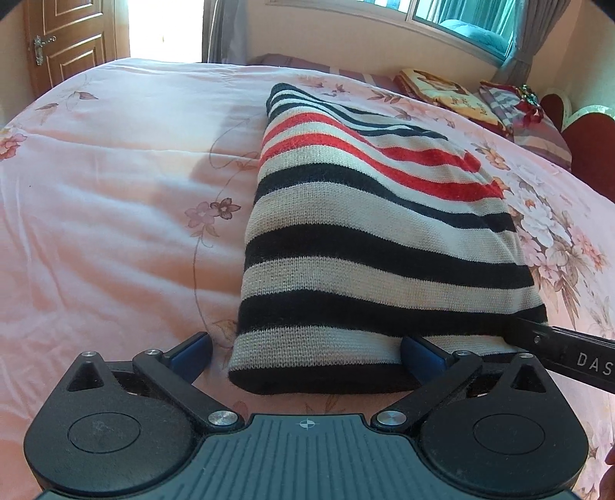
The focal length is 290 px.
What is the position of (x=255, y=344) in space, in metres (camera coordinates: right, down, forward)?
(-0.022, 0.032, 0.114)

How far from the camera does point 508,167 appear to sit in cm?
36.4

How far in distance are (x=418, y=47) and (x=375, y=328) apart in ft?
6.387

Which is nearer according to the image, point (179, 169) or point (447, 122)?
point (179, 169)

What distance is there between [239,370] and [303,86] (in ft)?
1.374

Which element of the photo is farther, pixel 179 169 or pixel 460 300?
pixel 179 169

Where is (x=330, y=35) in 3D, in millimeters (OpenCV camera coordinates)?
(130, -1387, 1320)

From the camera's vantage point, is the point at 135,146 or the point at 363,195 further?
the point at 135,146

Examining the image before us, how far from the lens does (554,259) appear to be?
254mm

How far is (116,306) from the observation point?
14.6 centimetres

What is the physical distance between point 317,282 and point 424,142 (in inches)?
7.23

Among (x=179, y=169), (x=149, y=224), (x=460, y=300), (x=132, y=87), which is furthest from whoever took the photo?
(x=132, y=87)

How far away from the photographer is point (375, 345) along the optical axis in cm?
12.4

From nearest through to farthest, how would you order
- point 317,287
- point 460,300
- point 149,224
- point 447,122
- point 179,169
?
point 317,287, point 460,300, point 149,224, point 179,169, point 447,122

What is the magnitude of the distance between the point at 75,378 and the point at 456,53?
7.048 ft

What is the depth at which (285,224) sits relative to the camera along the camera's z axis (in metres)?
0.139

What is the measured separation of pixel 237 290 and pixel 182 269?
39mm

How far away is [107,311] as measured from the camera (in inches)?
5.61

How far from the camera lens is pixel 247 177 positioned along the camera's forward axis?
0.759ft

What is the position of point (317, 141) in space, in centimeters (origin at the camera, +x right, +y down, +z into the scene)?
(0.6, -7.9, 17.1)

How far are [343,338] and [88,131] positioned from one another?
34.0cm

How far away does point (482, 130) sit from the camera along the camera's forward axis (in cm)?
42.2

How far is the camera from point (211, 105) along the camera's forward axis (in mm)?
300
